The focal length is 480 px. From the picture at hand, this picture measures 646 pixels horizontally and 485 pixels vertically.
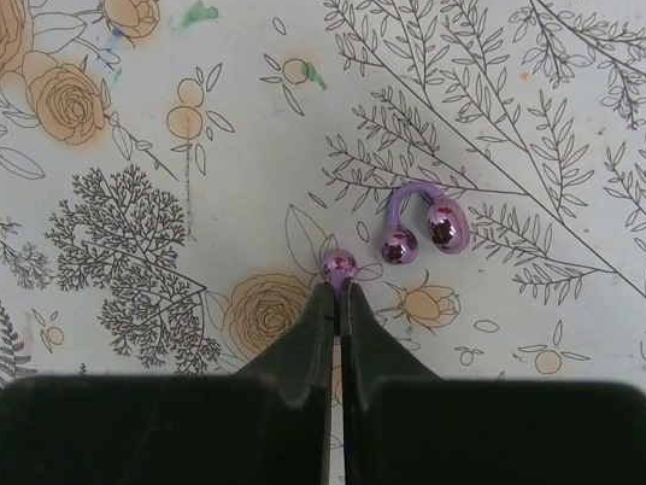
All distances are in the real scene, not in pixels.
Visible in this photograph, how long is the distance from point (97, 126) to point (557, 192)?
0.158 meters

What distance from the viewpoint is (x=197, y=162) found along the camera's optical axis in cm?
16.5

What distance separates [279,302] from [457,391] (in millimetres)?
142

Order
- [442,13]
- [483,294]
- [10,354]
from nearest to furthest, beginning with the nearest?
[442,13], [483,294], [10,354]

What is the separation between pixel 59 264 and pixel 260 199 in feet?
0.276

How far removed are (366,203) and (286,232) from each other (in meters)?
0.030

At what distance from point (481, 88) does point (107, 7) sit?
0.125 m

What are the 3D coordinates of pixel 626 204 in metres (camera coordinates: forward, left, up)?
(0.147, -0.098, 0.012)

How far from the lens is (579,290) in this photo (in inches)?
6.14

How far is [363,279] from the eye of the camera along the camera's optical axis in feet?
0.547

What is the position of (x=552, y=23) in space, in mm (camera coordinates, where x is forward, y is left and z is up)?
(137, -69, 66)

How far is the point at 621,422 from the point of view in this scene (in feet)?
0.105

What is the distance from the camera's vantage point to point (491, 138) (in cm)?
14.8

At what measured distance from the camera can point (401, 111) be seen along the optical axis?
0.151 meters

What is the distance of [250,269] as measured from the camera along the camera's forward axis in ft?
0.565

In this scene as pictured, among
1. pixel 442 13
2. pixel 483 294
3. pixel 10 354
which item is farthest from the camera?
pixel 10 354

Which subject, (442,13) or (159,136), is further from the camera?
(159,136)

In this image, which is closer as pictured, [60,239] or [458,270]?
[458,270]

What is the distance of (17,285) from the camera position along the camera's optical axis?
0.189 meters

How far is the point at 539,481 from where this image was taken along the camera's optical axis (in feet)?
0.099

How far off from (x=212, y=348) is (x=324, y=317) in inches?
3.35

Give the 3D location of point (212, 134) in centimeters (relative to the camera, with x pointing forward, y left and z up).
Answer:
(16.2, 3.7, 3.7)

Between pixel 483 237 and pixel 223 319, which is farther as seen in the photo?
pixel 223 319
